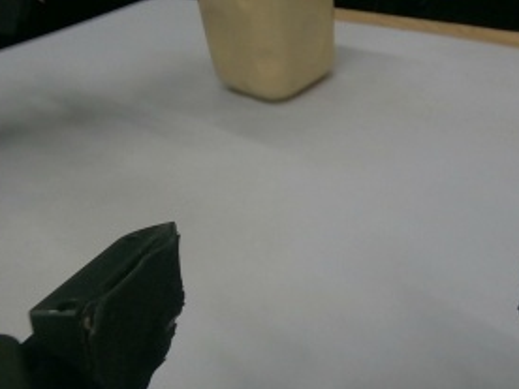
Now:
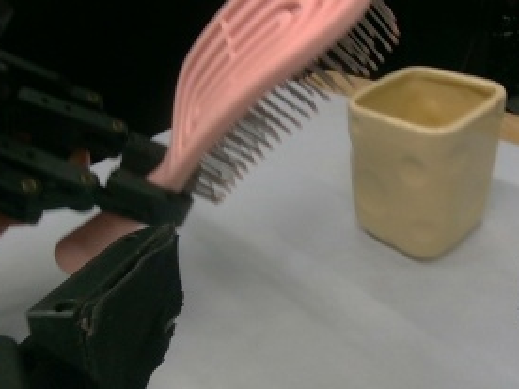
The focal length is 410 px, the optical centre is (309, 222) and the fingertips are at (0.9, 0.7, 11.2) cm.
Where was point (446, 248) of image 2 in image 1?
[296, 91]
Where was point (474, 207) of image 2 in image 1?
[318, 55]
